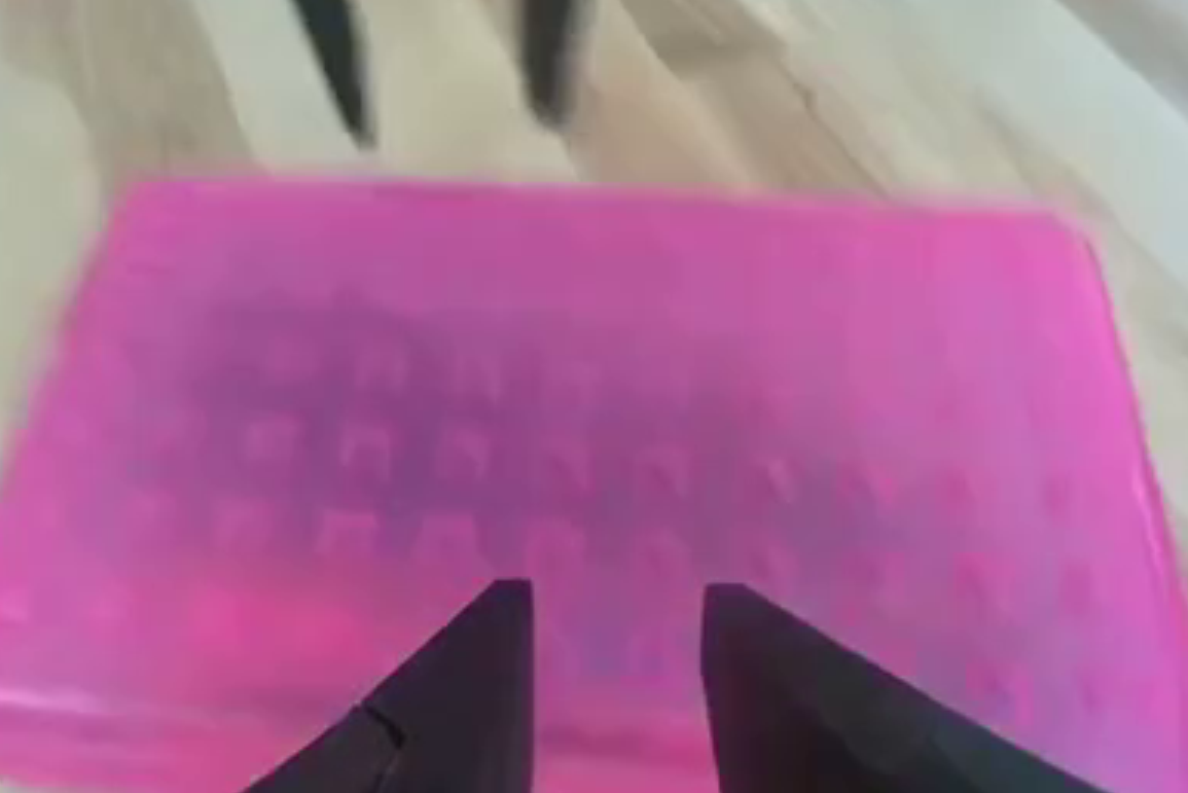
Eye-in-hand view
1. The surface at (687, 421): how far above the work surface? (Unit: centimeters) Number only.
7.7
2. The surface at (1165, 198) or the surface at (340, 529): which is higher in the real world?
surface at (340, 529)
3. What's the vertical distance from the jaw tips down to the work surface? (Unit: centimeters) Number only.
10.9
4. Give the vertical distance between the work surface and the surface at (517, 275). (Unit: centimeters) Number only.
7.5
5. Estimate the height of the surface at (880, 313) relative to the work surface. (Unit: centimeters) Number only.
7.5
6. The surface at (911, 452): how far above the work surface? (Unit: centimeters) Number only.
7.6
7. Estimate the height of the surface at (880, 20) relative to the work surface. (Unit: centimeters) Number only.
0.0
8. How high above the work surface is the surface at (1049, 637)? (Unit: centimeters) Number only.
7.3
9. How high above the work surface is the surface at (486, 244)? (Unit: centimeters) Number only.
7.4
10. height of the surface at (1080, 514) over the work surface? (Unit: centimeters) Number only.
7.4
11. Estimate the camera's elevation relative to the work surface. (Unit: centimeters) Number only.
21.4
